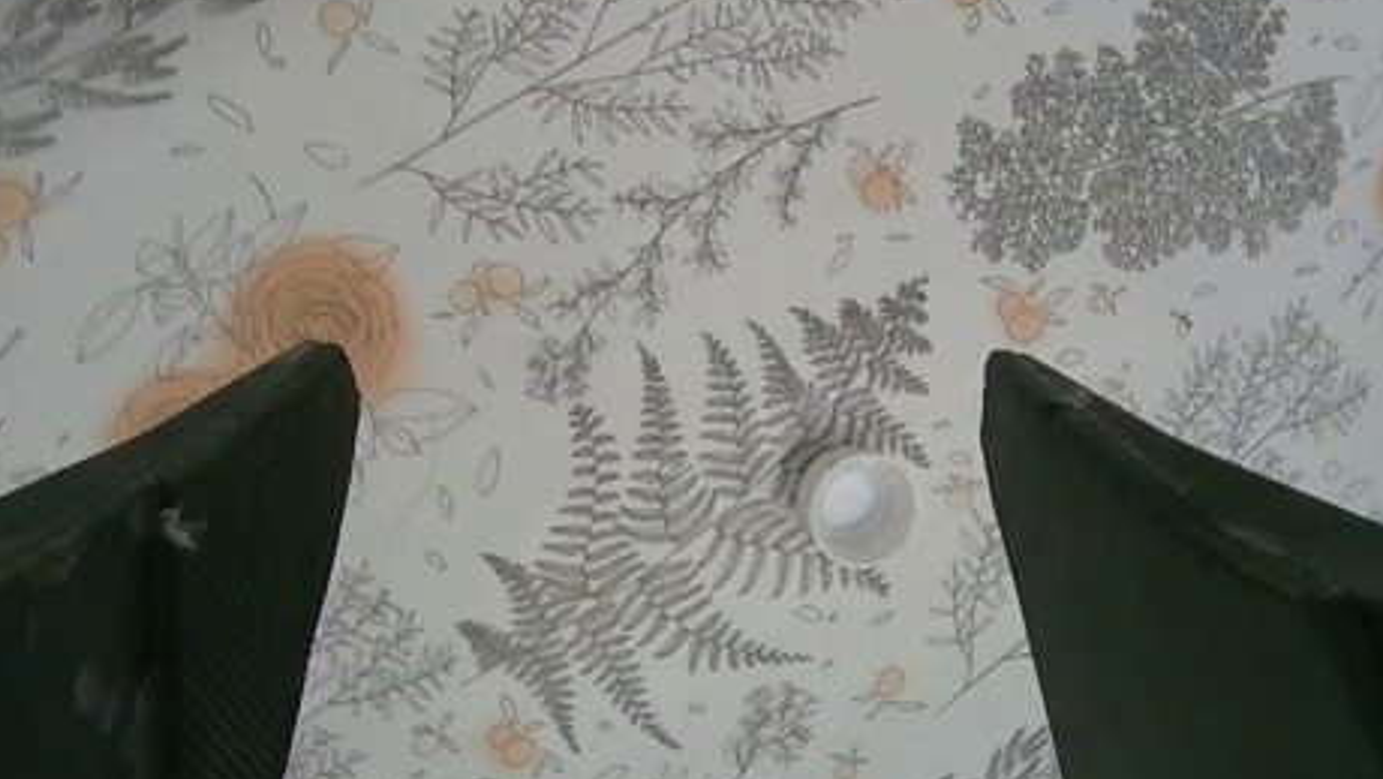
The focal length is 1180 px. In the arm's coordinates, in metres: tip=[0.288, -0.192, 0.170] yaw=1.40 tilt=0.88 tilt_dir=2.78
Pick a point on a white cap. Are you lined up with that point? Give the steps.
White cap: pixel (858, 506)
Where the gripper would land if lowered straight down: (529, 285)
Offset right in the image ≈ 0.089 m
Offset up in the image ≈ -0.062 m
Image right, in the arm's axes = (cos(yaw), sin(yaw)) = (cos(1.40), sin(1.40)) = (0.170, 0.985)
Image up, in the arm's axes = (-sin(yaw), cos(yaw)) = (-0.985, 0.170)
Move = offset right * image right + offset up * image up = 0.089 * (0.170, 0.985) + (-0.062) * (-0.985, 0.170) = (0.076, 0.077) m
Target = tip + move = (0.288, -0.192) + (0.076, 0.077) = (0.364, -0.115) m
Distance to move = sqrt(0.076^2 + 0.077^2) = 0.108 m
Lined up (within 0.02 m)? 0.108 >= 0.02, so no
